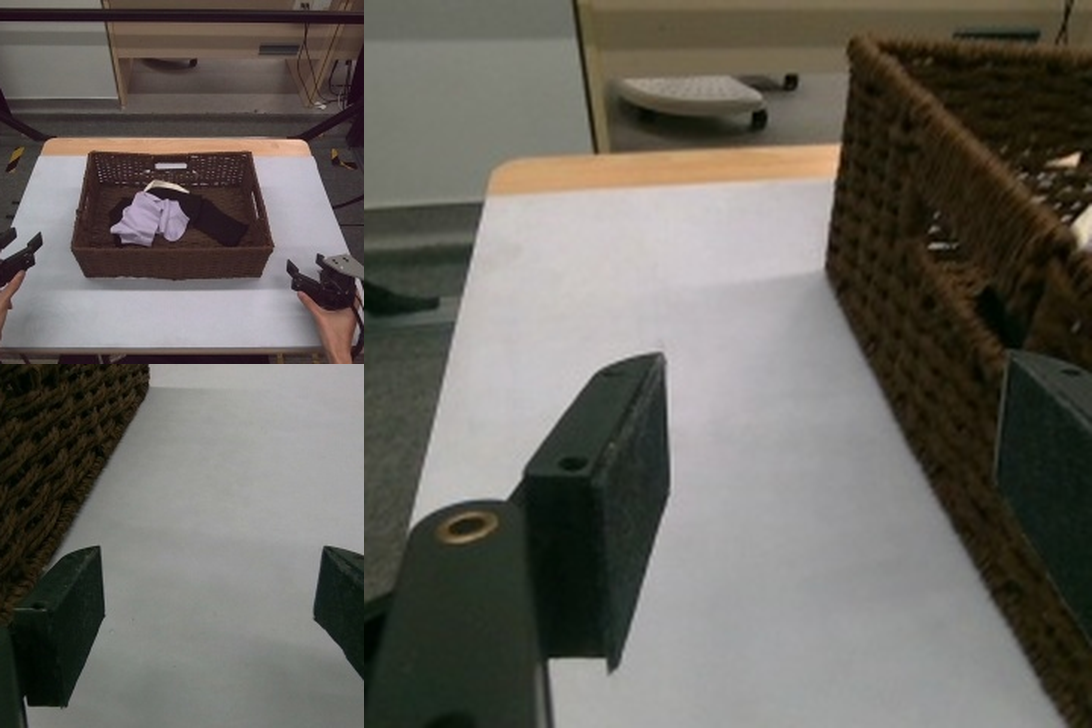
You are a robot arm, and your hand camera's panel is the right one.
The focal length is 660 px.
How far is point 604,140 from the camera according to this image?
4.886 feet

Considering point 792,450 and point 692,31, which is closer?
point 792,450

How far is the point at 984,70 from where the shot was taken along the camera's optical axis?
1.002 feet

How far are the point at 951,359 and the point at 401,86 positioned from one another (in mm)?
1464

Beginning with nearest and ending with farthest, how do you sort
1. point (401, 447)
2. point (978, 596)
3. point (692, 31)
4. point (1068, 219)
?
1. point (978, 596)
2. point (1068, 219)
3. point (401, 447)
4. point (692, 31)

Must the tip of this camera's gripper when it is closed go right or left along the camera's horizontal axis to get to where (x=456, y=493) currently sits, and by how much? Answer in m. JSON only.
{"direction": "left", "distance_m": 0.120}

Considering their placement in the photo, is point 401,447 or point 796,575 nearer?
point 796,575

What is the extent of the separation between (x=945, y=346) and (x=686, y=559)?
0.120m

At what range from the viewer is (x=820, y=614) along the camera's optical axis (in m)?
0.218

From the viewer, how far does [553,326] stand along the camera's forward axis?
12.98 inches

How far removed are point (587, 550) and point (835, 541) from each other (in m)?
0.181

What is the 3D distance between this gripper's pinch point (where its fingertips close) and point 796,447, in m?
0.162

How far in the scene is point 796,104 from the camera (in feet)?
6.987

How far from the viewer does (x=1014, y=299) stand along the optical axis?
0.189 m

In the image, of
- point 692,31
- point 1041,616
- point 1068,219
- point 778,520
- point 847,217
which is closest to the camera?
point 1041,616

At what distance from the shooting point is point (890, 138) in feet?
0.851

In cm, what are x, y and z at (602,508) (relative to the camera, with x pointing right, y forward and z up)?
(-1.3, 7.1, -1.5)

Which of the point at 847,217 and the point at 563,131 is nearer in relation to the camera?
the point at 847,217

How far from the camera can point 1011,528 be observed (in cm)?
20.4

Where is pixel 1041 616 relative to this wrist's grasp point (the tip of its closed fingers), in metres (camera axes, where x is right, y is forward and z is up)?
(0.078, 0.080, -0.069)

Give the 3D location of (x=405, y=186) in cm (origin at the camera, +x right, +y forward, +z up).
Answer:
(-72.0, 151.4, 39.7)

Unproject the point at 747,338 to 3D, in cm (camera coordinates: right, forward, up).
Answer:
(1.0, 32.3, 1.3)

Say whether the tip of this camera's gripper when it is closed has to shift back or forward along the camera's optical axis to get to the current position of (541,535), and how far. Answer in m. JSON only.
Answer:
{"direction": "back", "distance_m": 0.040}

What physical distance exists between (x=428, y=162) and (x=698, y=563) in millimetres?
1495

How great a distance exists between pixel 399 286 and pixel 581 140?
50.7 cm

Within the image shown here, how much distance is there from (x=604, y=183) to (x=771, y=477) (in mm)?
293

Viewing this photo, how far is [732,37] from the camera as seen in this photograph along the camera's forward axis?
141.4cm
